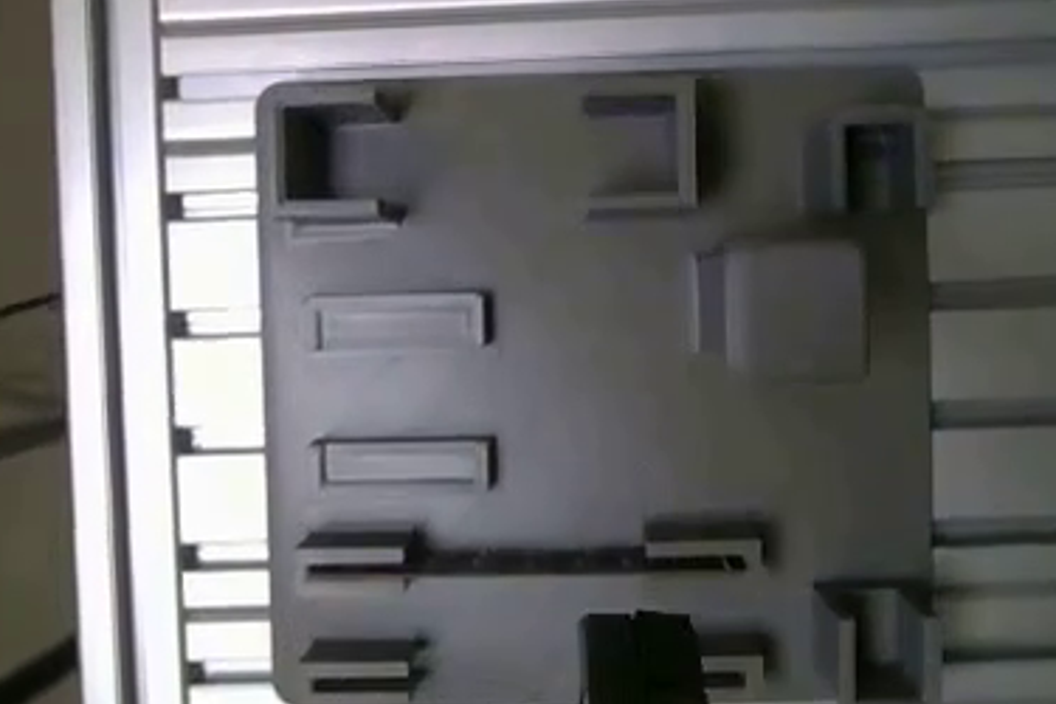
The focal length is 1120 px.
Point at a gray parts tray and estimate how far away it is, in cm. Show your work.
Position in the image: (595, 325)
Endpoints: (270, 399), (929, 387)
Apparent span = √((929 − 270)² + (399 − 387)²) = 659 px
True span ≈ 21.5 cm
Depth = focal length × true span / apparent span = 1120 × 21.5 / 659 = 36.5 cm
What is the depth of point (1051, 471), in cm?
36.6
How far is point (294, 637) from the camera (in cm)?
36.4
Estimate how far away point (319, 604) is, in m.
0.364
